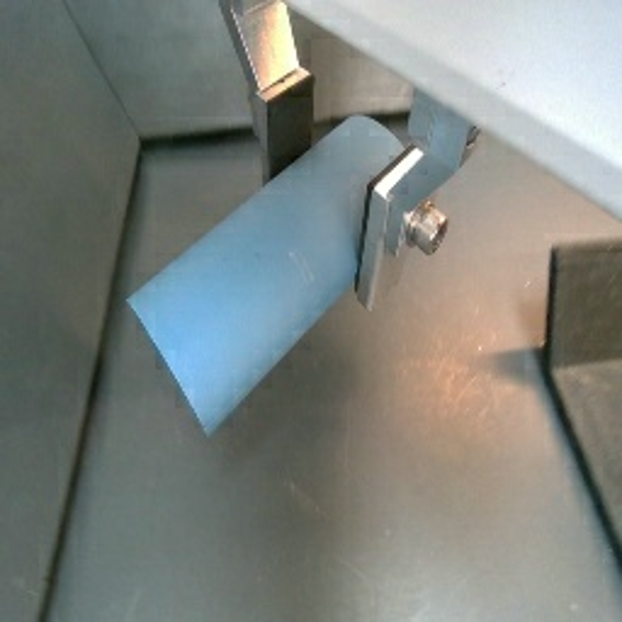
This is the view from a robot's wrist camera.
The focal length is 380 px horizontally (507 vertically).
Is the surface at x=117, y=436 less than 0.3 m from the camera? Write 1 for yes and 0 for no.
1
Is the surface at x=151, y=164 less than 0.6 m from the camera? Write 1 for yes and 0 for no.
1
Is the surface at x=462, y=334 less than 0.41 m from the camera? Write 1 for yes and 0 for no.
1
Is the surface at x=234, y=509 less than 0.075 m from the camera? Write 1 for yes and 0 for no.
0
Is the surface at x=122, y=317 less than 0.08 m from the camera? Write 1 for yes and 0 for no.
0
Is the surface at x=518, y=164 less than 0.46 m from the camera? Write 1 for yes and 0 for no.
1
